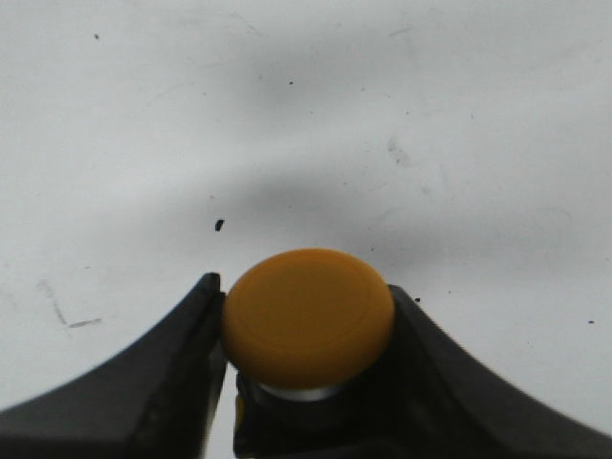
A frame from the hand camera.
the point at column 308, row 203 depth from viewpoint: 9in.
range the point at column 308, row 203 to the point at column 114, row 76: 4in.
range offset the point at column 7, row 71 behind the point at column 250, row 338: 4in.
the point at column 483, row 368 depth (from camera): 3in.
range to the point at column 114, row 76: 8in.
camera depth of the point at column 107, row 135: 8in.
